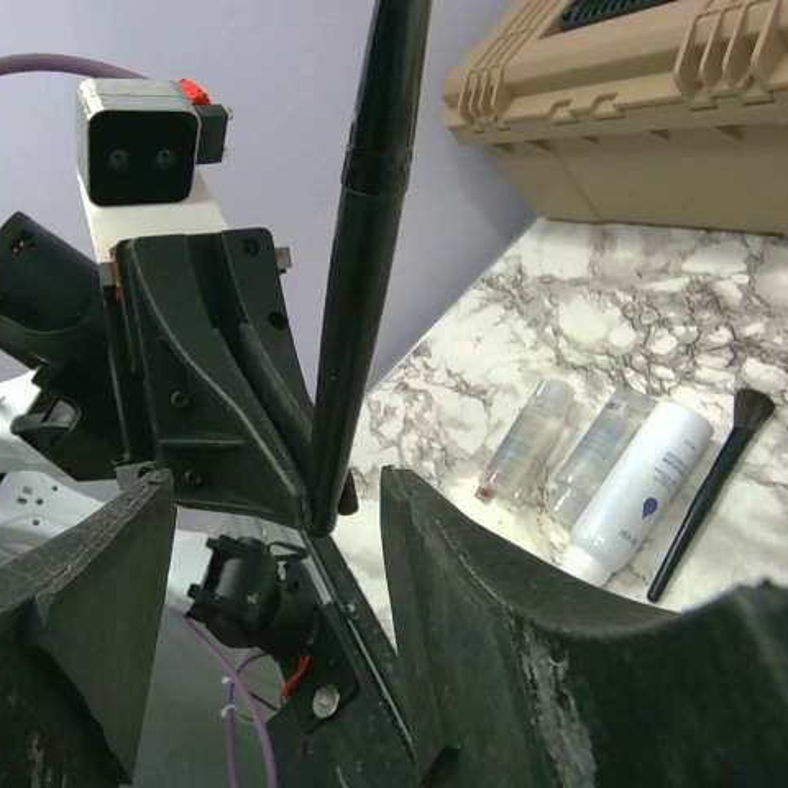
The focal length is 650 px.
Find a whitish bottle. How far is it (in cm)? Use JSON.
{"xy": [645, 493], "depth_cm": 45.6}
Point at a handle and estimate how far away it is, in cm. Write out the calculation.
Position in the image: (360, 247)
Edge pixels: (331, 260), (391, 270)
Span in the image = √((391 - 331)² + (270 - 260)²) = 61 px
True span ≈ 1.4 cm
Depth = focal length × true span / span in the image = 650 × 1.4 / 61 = 14.9 cm
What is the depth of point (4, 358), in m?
0.727
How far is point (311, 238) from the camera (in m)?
0.796
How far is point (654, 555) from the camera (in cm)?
46.2
